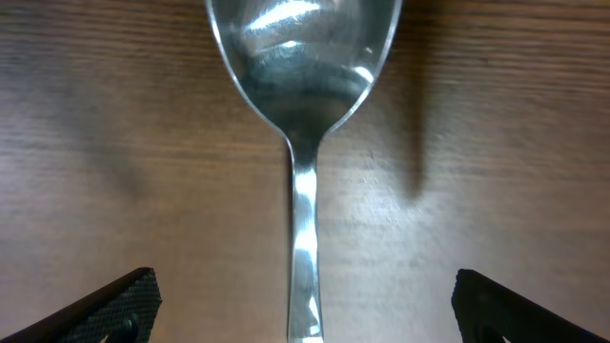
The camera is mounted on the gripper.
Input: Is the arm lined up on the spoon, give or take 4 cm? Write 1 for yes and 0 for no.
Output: 0
